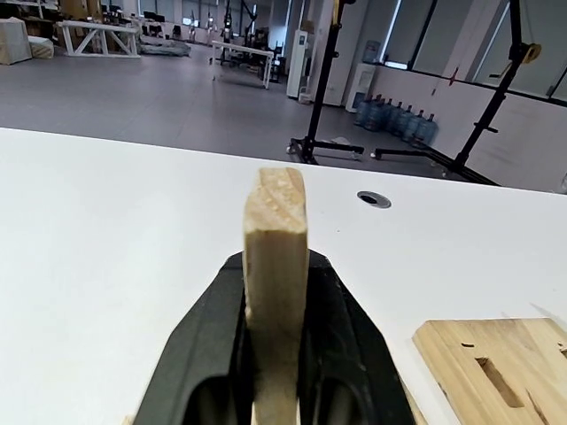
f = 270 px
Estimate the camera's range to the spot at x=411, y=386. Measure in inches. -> about 7.8 inches
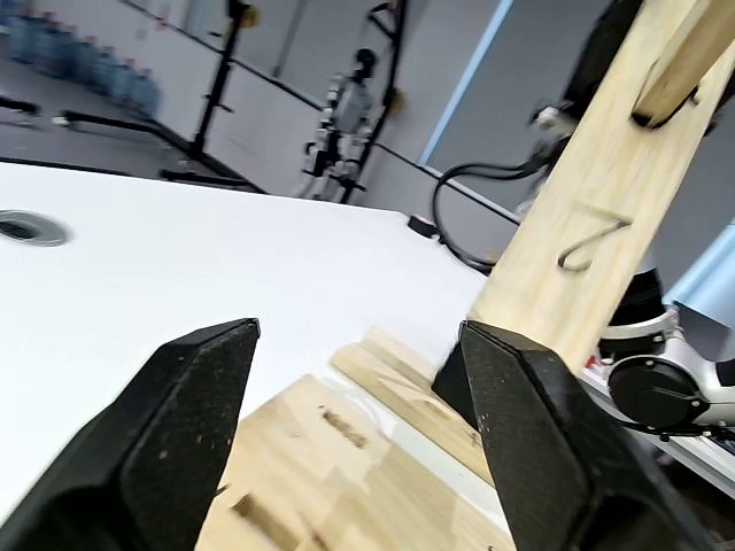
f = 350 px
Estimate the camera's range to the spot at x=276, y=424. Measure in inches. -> about 8.5 inches
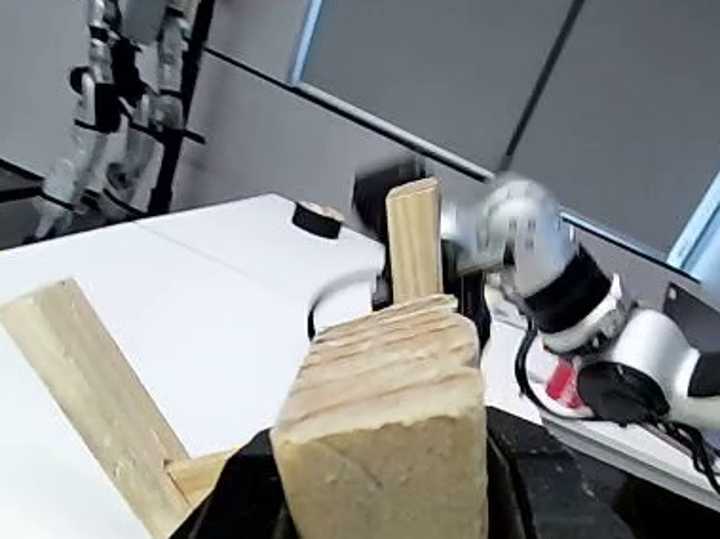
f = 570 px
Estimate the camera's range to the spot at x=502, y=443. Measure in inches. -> about 2.9 inches
